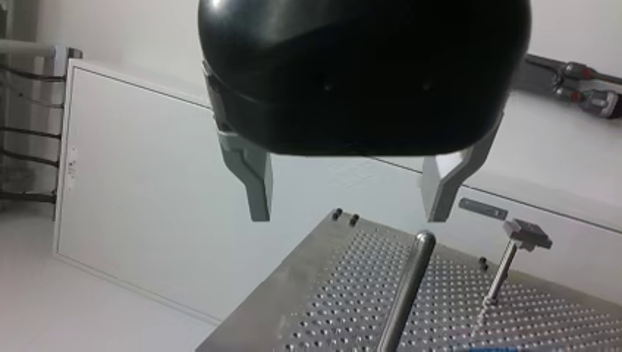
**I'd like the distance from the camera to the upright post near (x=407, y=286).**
~26cm

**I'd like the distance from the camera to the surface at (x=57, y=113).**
~171cm

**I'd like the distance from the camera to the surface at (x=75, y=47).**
~168cm

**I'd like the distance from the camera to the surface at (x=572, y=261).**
~110cm

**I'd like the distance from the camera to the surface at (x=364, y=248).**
~63cm

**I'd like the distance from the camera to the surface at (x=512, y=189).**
~119cm

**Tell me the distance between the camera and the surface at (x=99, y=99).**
~139cm

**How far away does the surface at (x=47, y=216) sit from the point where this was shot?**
~185cm

